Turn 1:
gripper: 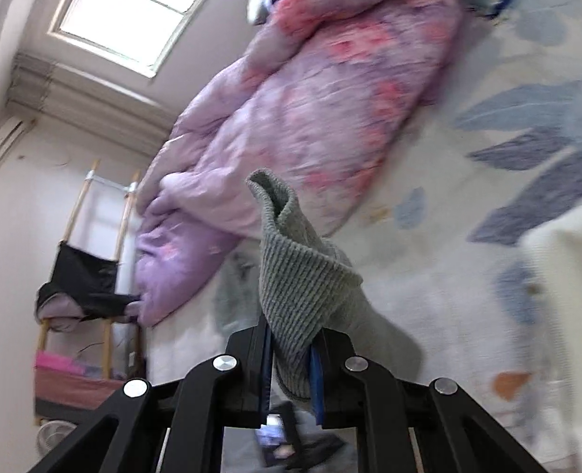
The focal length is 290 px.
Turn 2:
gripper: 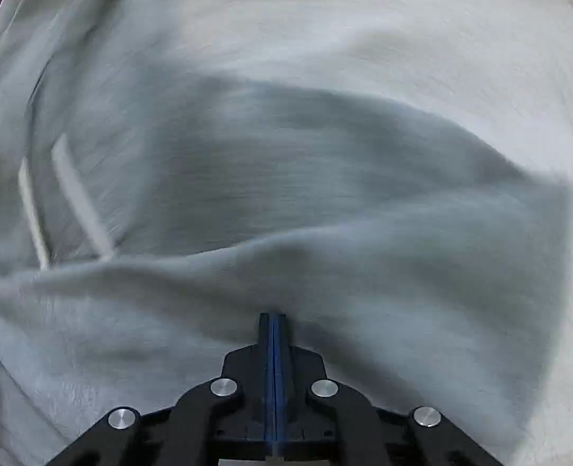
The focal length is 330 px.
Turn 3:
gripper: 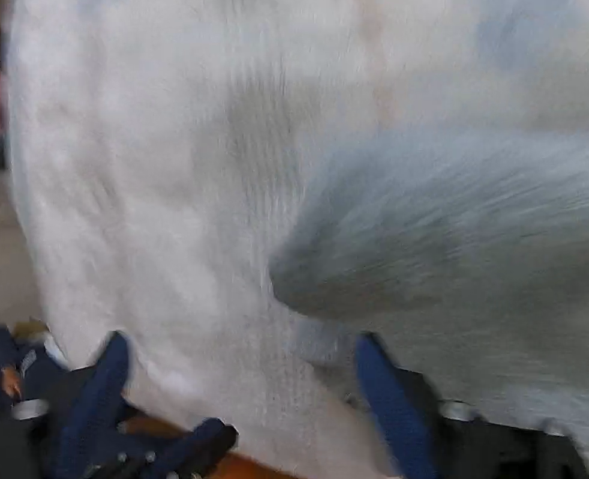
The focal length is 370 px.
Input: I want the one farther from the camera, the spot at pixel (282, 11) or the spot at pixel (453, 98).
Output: the spot at pixel (282, 11)
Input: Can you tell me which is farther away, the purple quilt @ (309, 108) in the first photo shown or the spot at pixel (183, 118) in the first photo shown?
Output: the spot at pixel (183, 118) in the first photo shown
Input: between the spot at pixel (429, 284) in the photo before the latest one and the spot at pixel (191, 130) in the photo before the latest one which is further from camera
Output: the spot at pixel (191, 130) in the photo before the latest one
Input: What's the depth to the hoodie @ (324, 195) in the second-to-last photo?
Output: 5.1 inches
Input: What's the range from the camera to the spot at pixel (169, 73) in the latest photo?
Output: 11.3 inches
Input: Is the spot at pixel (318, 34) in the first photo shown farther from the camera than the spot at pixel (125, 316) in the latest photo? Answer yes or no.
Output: yes
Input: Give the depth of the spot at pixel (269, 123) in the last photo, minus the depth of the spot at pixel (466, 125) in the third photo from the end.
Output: -6.5 inches
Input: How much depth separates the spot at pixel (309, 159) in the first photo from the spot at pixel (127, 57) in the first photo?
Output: 67.7 inches
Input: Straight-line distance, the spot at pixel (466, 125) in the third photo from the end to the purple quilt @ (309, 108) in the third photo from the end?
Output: 11.8 inches
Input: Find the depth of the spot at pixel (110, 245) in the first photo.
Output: 90.4 inches
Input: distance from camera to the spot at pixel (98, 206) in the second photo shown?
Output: 6.1 inches
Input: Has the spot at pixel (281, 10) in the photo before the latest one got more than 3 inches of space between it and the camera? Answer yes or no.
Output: yes
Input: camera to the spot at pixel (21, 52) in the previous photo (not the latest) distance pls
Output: 6.9 inches
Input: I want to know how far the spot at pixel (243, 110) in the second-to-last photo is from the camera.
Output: 5.5 inches
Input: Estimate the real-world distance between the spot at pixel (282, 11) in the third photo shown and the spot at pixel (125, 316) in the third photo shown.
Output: 14.4 inches
